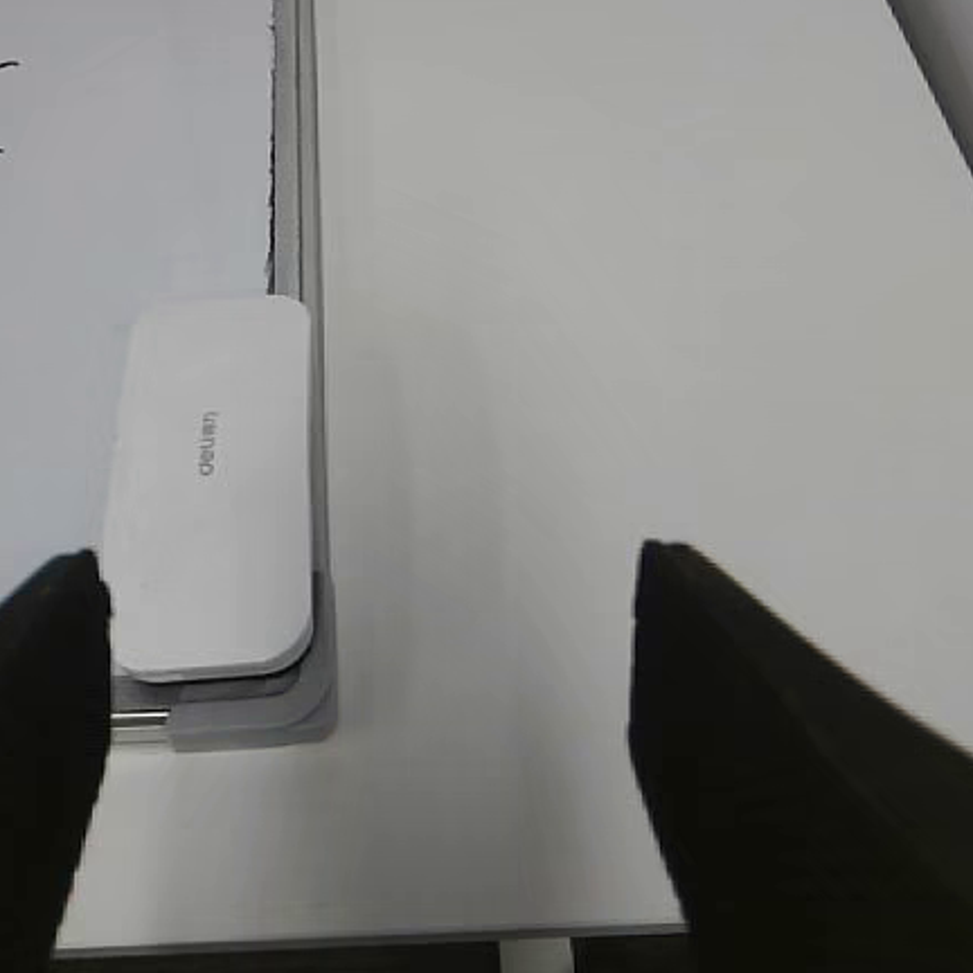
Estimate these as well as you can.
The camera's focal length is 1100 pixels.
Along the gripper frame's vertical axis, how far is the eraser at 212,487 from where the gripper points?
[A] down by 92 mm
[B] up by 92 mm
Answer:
[A]
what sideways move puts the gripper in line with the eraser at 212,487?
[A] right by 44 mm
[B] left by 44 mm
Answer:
[B]
